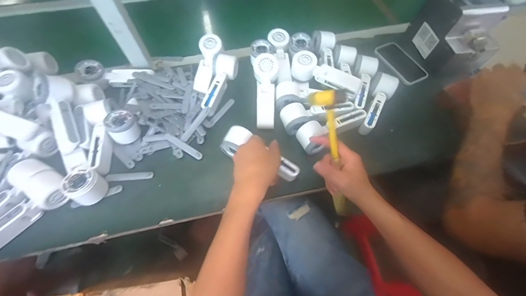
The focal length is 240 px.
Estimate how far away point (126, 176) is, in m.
0.481
